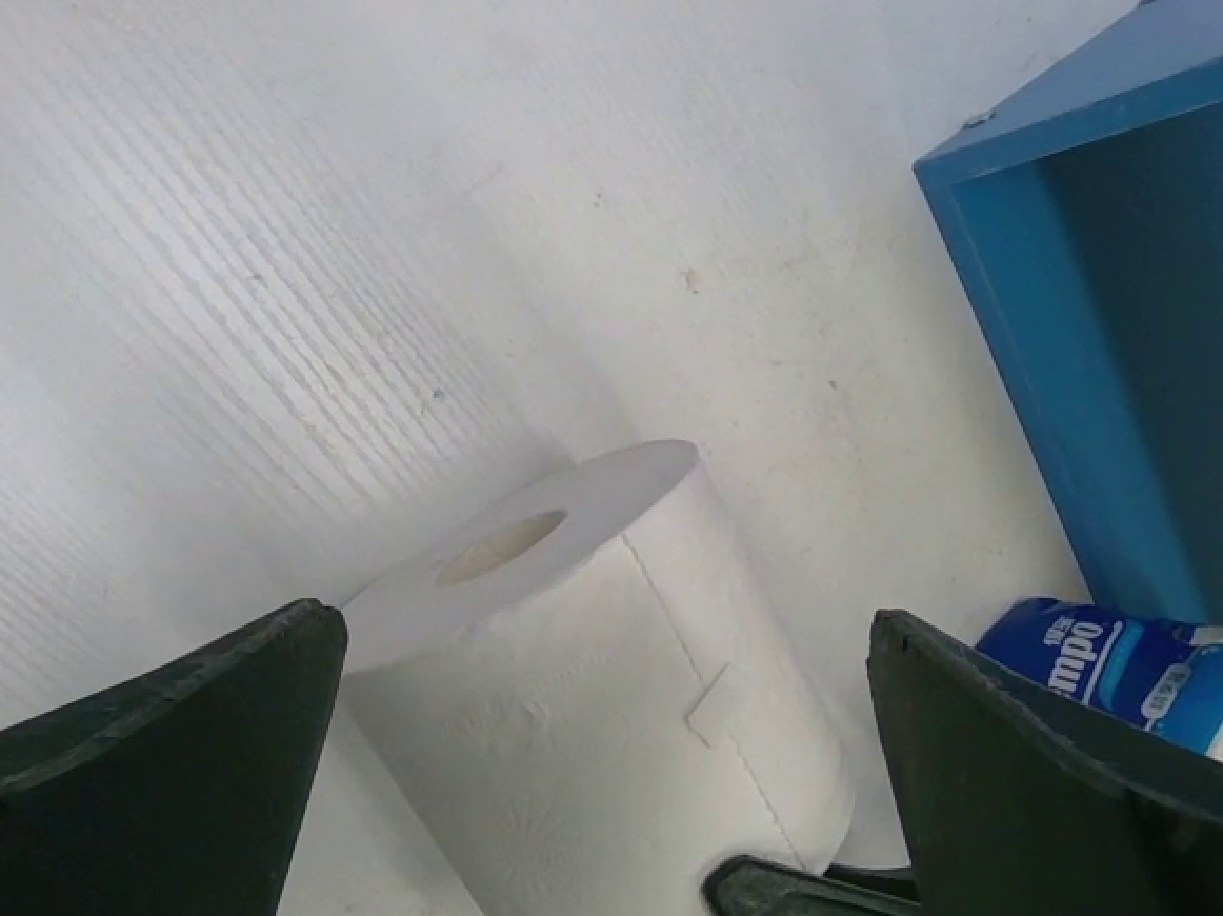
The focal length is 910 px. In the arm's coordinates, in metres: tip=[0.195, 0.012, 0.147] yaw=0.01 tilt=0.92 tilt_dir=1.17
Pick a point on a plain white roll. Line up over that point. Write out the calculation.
Plain white roll: pixel (582, 700)
Going straight down, the gripper lands at: (503, 583)
Gap right in the image ≈ 0.015 m
Gap up in the image ≈ -0.024 m
Image right, in the arm's axes = (cos(yaw), sin(yaw)) = (cos(0.01), sin(0.01)) = (1.000, 0.010)
Image up, in the arm's axes = (-sin(yaw), cos(yaw)) = (-0.010, 1.000)
Move = gap right × image right + gap up × image up = 0.015 × (1.000, 0.010) + (-0.024) × (-0.010, 1.000) = (0.015, -0.024) m
Target = tip + move = (0.195, 0.012) + (0.015, -0.024) = (0.210, -0.012) m
Length of the move = √(0.015² + (-0.024)²) = 0.028 m
Already lined up (within 0.02 m)? 0.028 ≥ 0.02, so no
